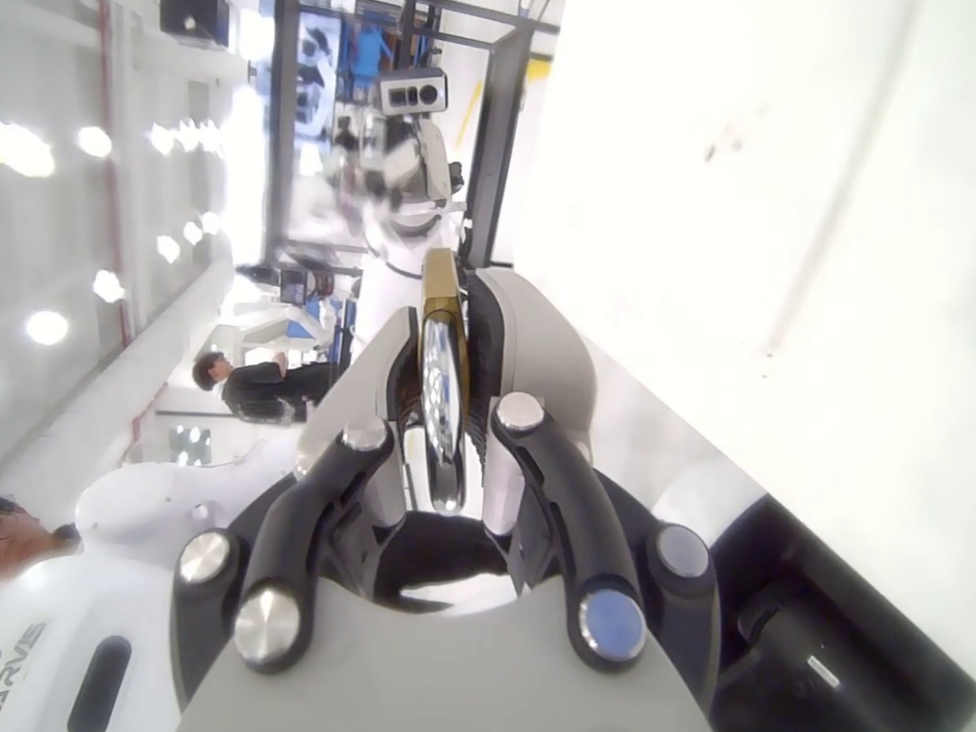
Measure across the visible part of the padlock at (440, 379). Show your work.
Physical span ≈ 1.0 cm
Edge pixels: (421, 381), (467, 378)
Apparent span = √((467 - 421)² + (381 - 378)²) = 46 px
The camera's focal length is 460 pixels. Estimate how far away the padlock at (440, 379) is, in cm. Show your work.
Depth = focal length · physical span / apparent span = 460 · 1.0 / 46 = 10.0 cm
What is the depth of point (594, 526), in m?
0.070
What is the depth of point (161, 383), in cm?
489.9
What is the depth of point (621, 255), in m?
0.443
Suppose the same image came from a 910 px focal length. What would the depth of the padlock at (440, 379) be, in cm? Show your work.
Depth = focal length · physical span / apparent span = 910 · 1.0 / 46 = 19.8 cm
